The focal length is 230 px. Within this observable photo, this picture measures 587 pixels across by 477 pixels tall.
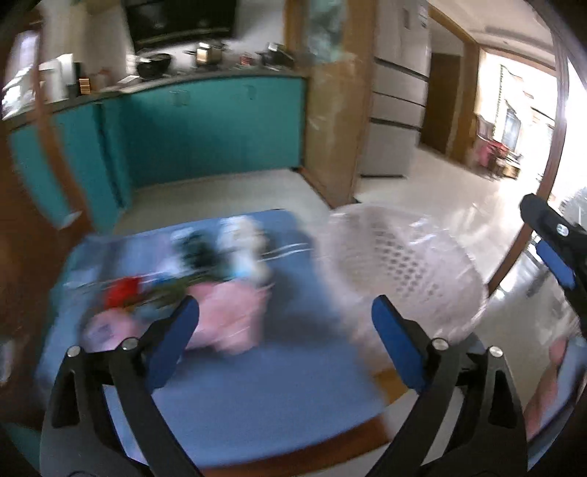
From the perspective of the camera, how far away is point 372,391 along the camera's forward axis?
18.0 cm

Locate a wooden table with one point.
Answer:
(367, 433)

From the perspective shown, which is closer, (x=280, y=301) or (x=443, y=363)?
(x=443, y=363)

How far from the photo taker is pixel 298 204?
1.356 metres

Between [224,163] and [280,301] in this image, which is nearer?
[280,301]

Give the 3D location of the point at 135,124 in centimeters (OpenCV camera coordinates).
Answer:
(-98.2, -74.4, 112.1)

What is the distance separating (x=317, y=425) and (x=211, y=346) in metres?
0.143

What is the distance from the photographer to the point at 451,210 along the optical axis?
148.0cm

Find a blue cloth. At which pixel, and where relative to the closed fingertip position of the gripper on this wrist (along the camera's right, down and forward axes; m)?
(257,385), offset (-0.027, 0.115, 0.059)

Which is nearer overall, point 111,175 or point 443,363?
point 443,363

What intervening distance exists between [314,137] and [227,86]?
0.680 metres

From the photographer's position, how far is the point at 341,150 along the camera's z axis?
1.114 metres

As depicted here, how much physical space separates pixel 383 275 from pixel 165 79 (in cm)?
155.3

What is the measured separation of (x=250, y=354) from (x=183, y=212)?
1.195m

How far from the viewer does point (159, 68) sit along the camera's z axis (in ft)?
3.515

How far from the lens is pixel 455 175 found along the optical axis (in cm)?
224.2

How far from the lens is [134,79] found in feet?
3.447

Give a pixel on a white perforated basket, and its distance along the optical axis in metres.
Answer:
(404, 272), 0.420 metres

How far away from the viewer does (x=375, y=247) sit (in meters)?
0.428

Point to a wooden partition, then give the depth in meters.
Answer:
(330, 121), 1.148 meters

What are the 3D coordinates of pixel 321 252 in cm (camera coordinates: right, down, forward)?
(4.6, 2.0, 28.0)
